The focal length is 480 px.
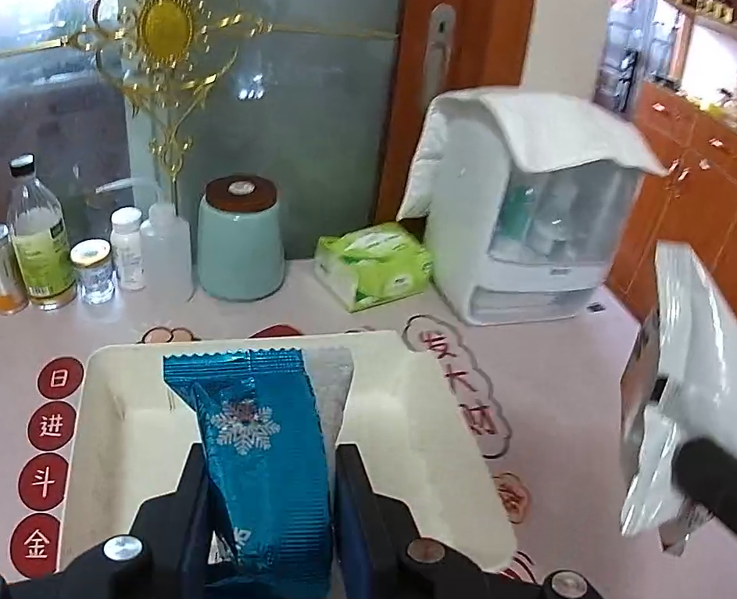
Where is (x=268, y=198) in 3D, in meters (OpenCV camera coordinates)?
(-0.115, -0.121, 0.554)

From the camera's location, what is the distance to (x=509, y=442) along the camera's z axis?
1.620 ft

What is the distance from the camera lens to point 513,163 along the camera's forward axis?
48.0 cm

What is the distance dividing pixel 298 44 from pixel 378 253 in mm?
288

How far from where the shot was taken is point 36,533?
0.302 metres

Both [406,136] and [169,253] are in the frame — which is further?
[406,136]

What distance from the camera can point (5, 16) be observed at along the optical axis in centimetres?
37.5

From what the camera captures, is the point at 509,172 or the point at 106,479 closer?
the point at 106,479

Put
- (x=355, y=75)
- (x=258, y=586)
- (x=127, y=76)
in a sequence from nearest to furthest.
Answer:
(x=258, y=586), (x=127, y=76), (x=355, y=75)

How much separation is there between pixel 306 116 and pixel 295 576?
608 mm

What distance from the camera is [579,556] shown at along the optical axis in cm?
39.3

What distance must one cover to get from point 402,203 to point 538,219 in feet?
0.617

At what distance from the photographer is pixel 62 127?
0.489 m

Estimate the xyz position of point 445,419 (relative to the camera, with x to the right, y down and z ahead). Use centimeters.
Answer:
(7.1, 10.4, 41.5)

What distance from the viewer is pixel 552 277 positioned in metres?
0.595

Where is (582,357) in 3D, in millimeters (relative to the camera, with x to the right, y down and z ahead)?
(308, 75, 633)

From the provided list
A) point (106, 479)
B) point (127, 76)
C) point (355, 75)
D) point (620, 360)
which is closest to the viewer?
point (106, 479)

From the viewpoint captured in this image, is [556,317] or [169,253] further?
[556,317]

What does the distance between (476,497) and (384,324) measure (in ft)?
0.951

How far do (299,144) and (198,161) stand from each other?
0.140 meters

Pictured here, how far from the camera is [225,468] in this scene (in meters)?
0.095

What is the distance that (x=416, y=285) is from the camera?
65.4 centimetres

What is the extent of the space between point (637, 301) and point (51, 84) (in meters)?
2.308
